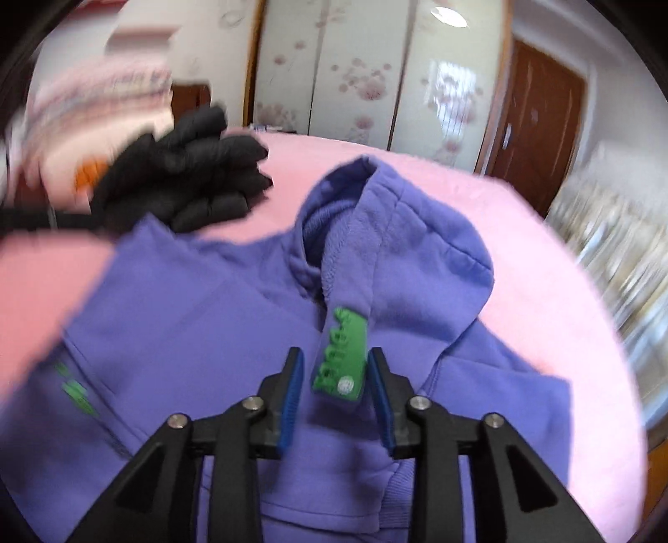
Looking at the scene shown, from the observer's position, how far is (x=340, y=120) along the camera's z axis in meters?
1.81

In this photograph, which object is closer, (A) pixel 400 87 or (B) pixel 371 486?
(B) pixel 371 486

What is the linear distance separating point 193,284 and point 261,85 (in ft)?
8.31

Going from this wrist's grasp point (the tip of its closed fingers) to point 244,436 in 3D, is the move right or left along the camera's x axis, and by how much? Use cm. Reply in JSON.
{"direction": "left", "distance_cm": 2.6}

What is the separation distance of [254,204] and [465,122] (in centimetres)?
188.5

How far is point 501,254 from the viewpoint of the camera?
395mm

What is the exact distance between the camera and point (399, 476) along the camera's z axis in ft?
0.41

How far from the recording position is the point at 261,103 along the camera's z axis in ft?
6.33

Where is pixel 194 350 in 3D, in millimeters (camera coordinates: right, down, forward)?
(-115, 53, 182)

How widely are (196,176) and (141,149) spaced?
0.329ft

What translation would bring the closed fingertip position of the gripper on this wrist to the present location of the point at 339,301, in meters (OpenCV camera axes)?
(0.002, -0.028, 0.012)

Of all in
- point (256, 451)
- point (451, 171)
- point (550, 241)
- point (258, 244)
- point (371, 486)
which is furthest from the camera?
point (451, 171)

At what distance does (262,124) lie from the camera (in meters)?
2.06

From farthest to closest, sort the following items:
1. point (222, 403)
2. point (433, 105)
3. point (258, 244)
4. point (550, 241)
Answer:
point (433, 105), point (550, 241), point (258, 244), point (222, 403)

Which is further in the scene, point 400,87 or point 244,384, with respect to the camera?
point 400,87

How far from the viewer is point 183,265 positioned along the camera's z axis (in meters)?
0.26

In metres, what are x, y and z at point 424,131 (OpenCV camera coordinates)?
(0.706, -1.203, 1.632)

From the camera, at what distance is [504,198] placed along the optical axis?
0.81 metres

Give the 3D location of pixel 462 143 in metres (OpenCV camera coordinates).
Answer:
(0.998, -1.104, 1.570)

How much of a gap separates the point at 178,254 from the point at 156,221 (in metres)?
0.06

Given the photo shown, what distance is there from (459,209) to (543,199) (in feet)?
8.24

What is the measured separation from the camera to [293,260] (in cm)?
26.5

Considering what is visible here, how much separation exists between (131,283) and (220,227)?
0.18m

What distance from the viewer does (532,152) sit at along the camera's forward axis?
173.9cm

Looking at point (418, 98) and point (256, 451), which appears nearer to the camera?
point (256, 451)

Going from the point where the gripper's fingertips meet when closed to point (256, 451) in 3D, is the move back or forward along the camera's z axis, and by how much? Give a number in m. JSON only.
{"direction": "back", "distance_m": 0.067}

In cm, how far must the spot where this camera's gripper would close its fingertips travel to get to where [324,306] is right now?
11.5
